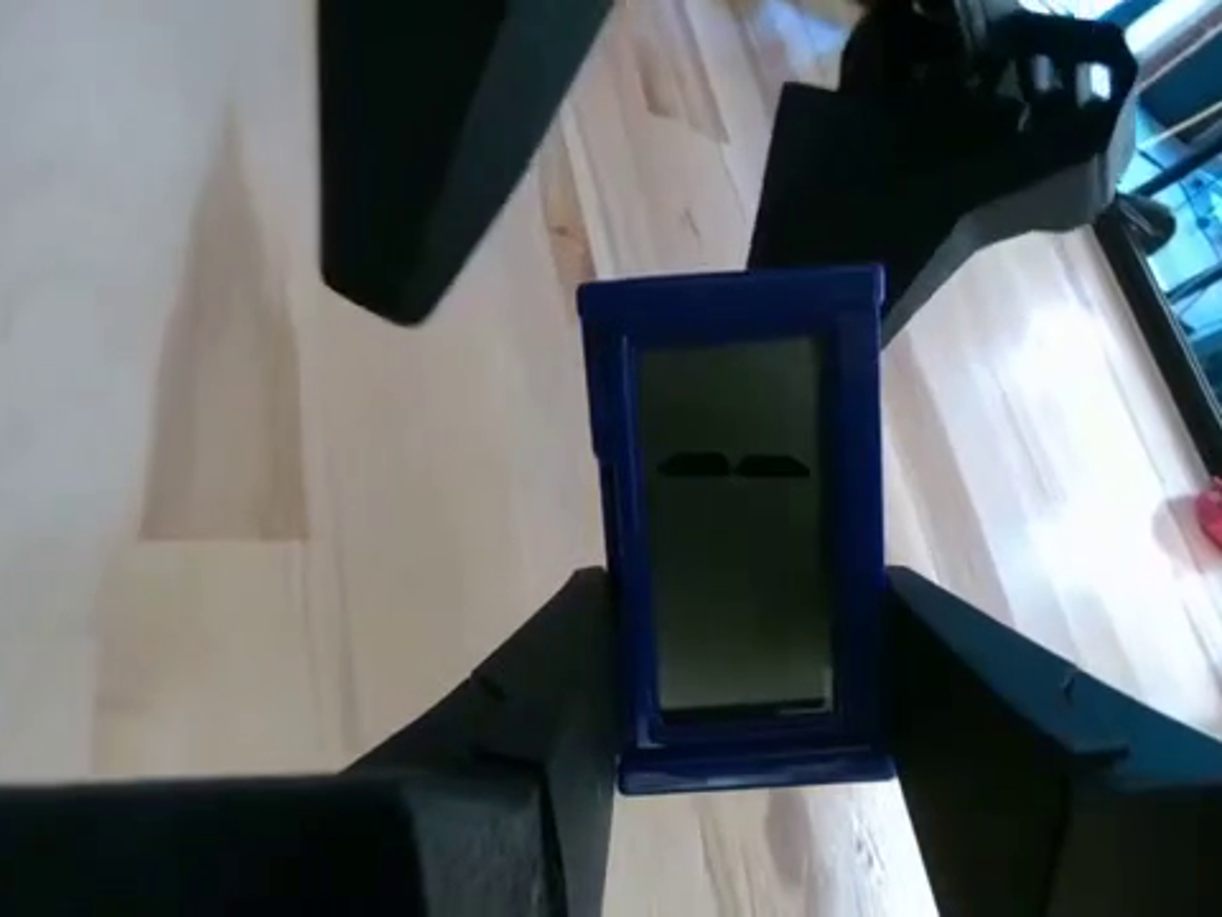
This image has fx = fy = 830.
> Determine the physical width of the blue block.
That'd be about 33 millimeters.
> Depth estimate for the blue block, please.
I'd say 98 millimeters.
> Estimate the actual length of the blue block.
Estimated 60 millimeters.
